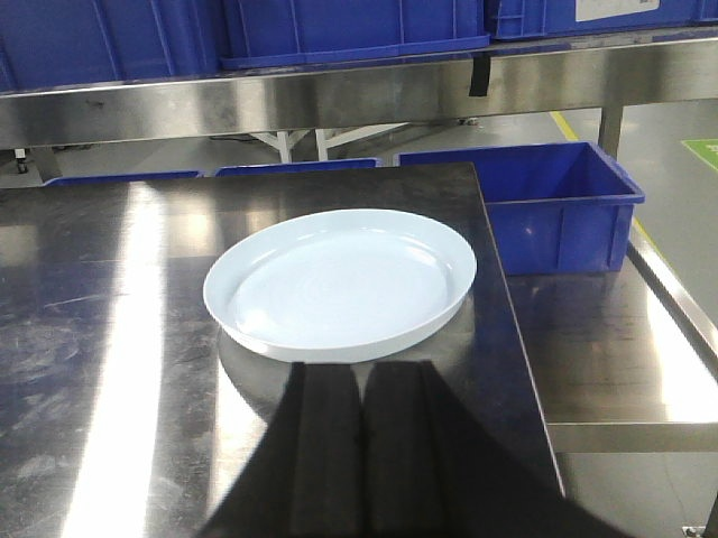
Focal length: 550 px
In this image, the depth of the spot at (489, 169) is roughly 1.270 m.
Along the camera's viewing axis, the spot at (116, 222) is 0.541 m out.
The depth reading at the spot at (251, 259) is 0.423 m.
